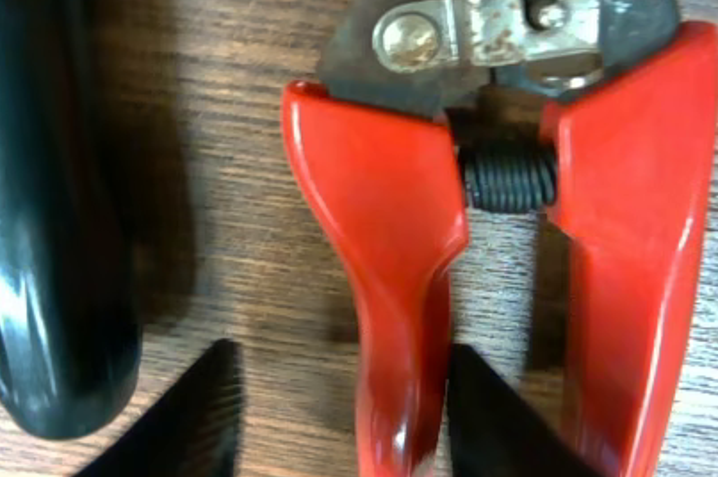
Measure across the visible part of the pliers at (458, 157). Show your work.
Physical span ≈ 5.0 cm
Edges: (289, 156), (713, 159)
Apparent span = √((713 − 289)² + (159 − 156)²) = 424 px
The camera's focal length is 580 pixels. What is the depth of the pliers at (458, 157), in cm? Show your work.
Distance = focal length × physical span ÷ apparent span = 580 × 5.0 ÷ 424 = 6.8 cm
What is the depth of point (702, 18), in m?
0.07
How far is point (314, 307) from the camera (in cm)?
9.7
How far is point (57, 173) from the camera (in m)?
0.07
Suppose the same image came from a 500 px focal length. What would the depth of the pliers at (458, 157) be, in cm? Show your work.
Distance = focal length × physical span ÷ apparent span = 500 × 5.0 ÷ 424 = 5.9 cm
